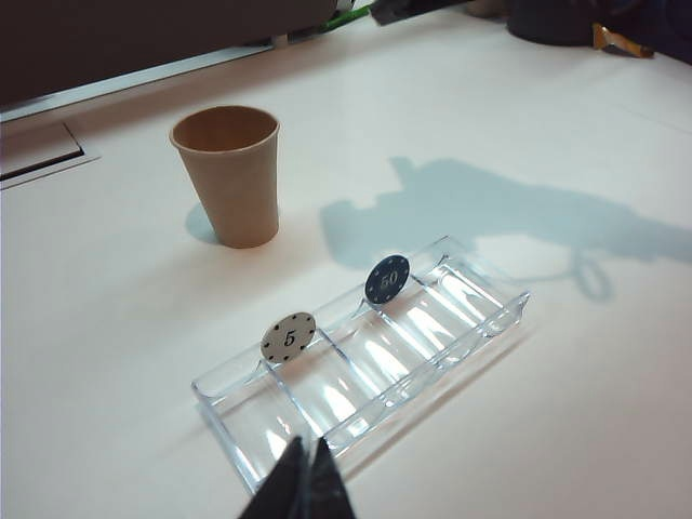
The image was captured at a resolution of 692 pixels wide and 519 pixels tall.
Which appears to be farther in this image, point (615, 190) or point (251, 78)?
point (251, 78)

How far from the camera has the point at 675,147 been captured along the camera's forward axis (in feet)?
1.62

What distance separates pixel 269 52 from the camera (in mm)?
714

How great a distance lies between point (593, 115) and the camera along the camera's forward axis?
54.9cm

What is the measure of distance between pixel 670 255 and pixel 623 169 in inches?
4.87

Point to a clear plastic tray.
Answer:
(492,314)

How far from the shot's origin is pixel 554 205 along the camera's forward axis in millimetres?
427

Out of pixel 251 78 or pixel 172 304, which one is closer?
pixel 172 304

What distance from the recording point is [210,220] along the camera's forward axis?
38.5cm

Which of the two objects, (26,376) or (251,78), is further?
(251,78)

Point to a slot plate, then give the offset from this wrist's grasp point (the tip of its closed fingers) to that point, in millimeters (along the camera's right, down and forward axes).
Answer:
[38,151], offset (-321, -152, 419)

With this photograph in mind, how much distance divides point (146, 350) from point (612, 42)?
70.8cm

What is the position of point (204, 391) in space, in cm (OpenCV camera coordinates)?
(-9.0, 7.9, 29.5)

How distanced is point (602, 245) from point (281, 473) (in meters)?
0.37

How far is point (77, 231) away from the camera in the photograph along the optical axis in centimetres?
41.4

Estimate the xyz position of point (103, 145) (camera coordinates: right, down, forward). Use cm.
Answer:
(-26.7, -12.2, 52.3)

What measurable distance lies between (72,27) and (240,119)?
0.31 meters

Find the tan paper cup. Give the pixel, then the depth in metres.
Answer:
(228, 174), 0.339 metres

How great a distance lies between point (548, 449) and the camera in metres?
0.27

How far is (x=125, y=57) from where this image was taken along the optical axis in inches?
23.40
